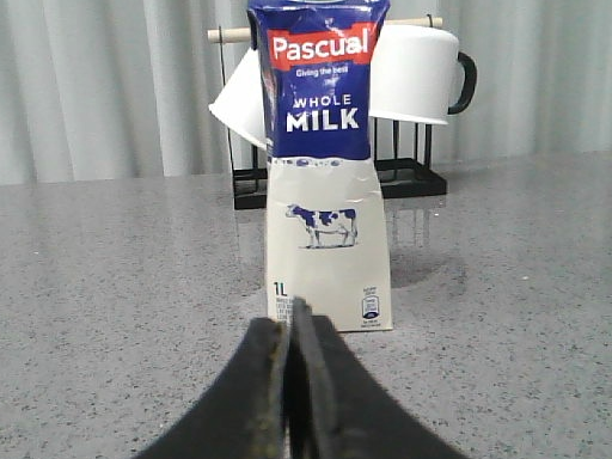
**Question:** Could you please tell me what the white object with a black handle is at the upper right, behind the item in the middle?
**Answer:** It is a white mug hanging on its side.

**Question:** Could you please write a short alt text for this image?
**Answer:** A carton stands on a speckled grey surface in front of a black rack holding white mugs.

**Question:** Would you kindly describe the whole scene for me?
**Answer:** A blue and white carton of Pascual whole milk stands on a speckled grey surface. Behind it, white mugs hang on a black rack, with a pale curtain-like backdrop beyond. The dark tip of what looks like a gripper reaches in from the bottom of the picture.

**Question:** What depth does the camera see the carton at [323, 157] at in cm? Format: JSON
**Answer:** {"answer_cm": 30.1}

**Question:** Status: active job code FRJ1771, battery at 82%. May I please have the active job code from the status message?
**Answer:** It is FRJ1771.

